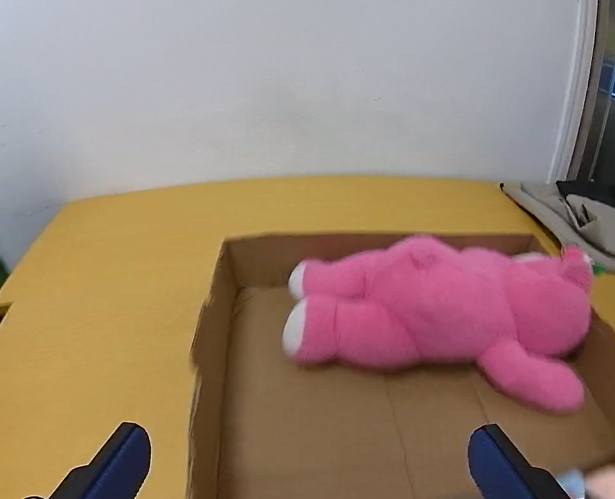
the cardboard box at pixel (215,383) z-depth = 33.1 cm
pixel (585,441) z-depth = 29.1 cm
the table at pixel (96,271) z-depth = 55.2 cm
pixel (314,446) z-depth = 30.4 cm
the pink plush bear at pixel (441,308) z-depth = 34.3 cm
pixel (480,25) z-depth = 71.8 cm
